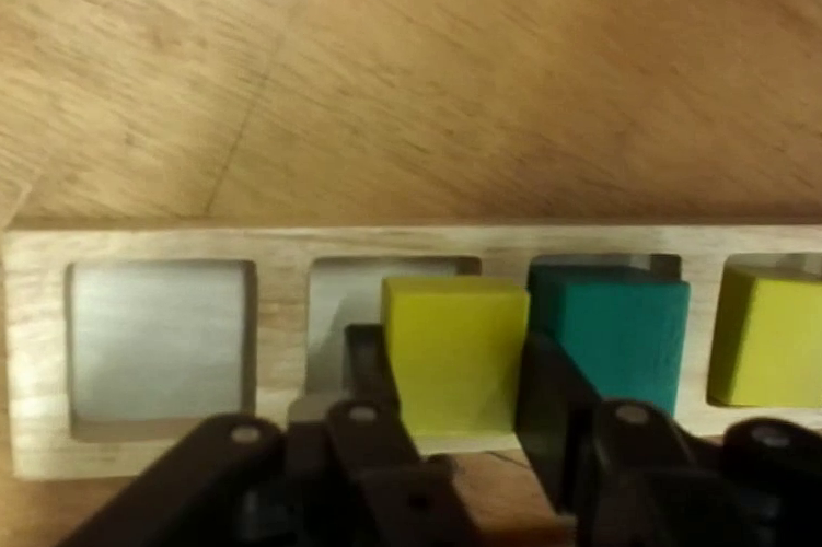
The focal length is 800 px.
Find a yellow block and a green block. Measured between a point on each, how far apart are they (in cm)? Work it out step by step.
Yellow block: at (455, 359), depth ~ 16.2 cm
Green block: at (628, 332), depth ~ 17.2 cm
Difference in the image plane ~ 3.9 cm
Depth difference = 17.2 - 16.2 = 1.0 cm
Distance = sqrt(difference in the image plane**2 + depth difference**2) = sqrt(3.9**2 + 1.0**2) = 4.0 cm
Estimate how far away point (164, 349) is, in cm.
17.6
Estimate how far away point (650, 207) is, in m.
0.196
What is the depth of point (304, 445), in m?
0.126
